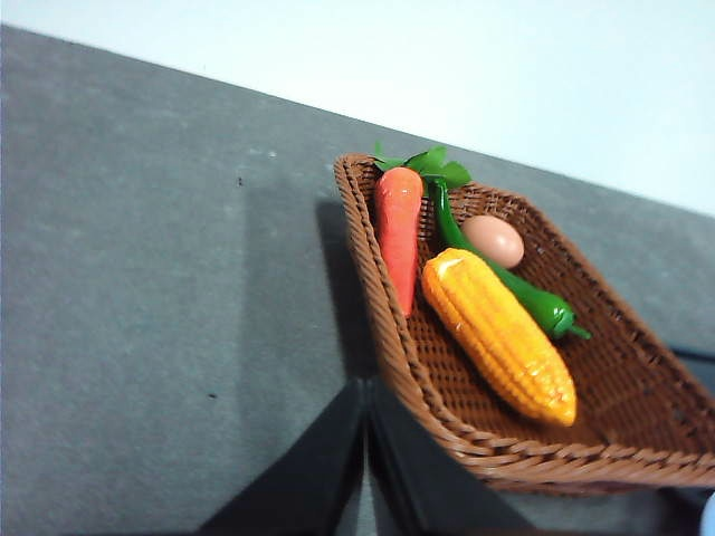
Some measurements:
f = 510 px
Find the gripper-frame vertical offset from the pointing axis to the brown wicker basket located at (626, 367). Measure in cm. down: 10
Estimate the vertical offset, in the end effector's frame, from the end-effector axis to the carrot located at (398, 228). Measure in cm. down: 3
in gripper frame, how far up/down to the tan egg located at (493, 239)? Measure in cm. down: 5
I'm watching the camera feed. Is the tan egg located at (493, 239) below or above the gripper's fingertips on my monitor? Above.
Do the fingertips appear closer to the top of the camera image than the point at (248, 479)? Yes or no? Yes.
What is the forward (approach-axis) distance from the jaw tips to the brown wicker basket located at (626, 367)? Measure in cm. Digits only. 18
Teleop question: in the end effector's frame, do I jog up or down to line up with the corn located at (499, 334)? down
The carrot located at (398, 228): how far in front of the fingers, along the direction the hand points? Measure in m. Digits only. 0.25
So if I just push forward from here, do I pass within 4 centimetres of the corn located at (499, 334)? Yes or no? No.
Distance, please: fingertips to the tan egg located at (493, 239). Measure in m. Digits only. 0.32
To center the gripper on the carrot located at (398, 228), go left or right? right
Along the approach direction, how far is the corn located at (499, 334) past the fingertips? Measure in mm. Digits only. 158
